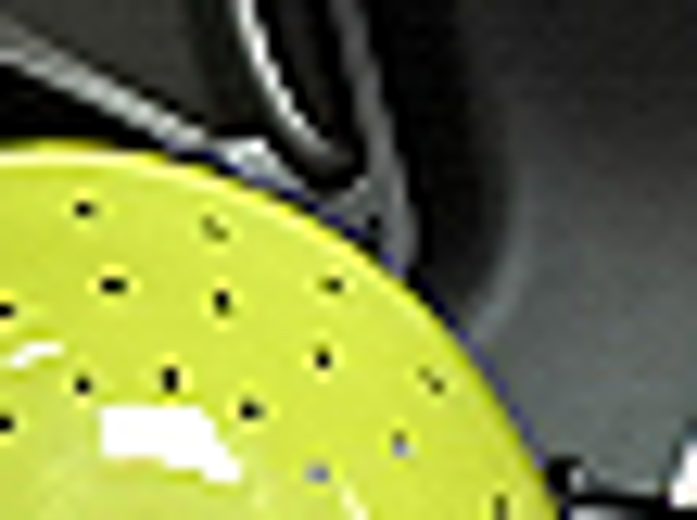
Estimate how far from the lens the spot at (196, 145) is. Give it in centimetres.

About 34.0 centimetres from the camera.

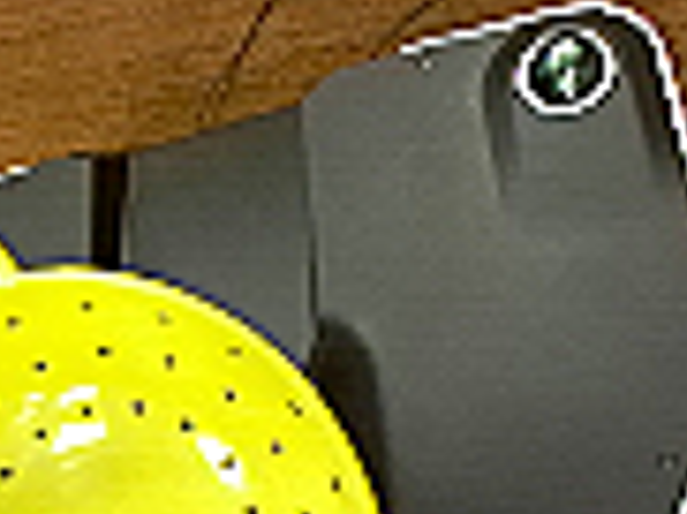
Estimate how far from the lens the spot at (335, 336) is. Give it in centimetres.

About 43.7 centimetres from the camera.

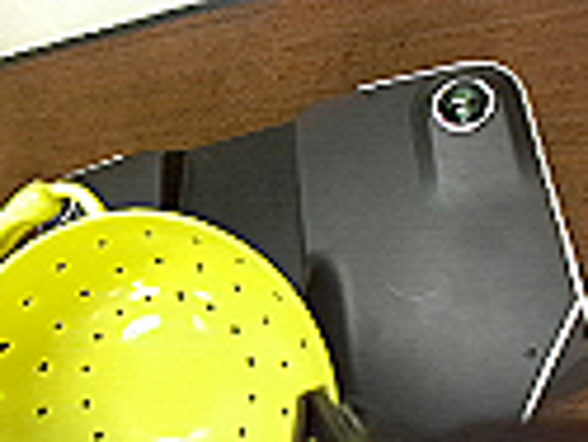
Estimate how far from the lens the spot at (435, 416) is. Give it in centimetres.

About 36.8 centimetres from the camera.

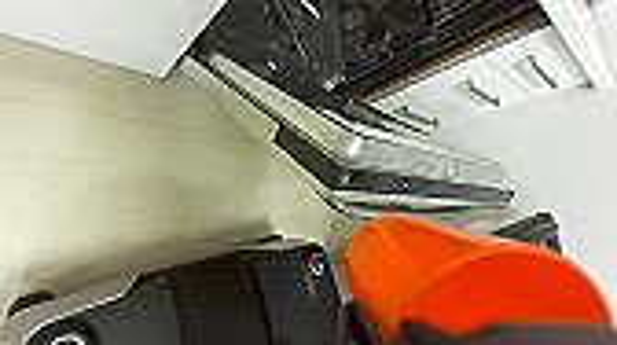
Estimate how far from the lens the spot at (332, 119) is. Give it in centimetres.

About 45.3 centimetres from the camera.

